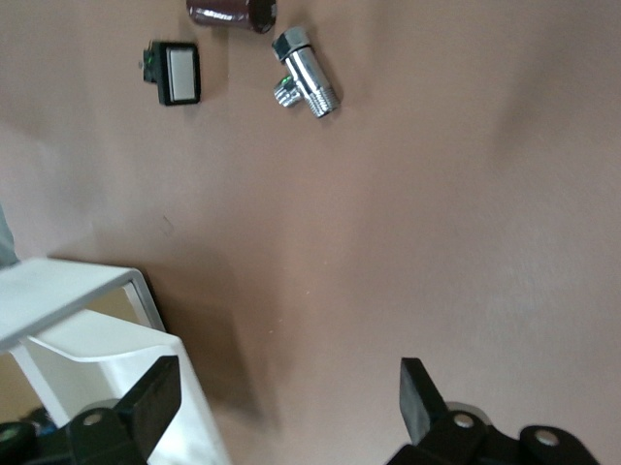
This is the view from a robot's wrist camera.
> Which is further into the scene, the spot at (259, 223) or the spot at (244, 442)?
spot at (244, 442)
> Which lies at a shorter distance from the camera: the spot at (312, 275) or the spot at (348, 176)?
spot at (348, 176)
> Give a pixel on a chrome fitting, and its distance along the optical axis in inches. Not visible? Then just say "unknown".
(307, 73), 9.9 inches
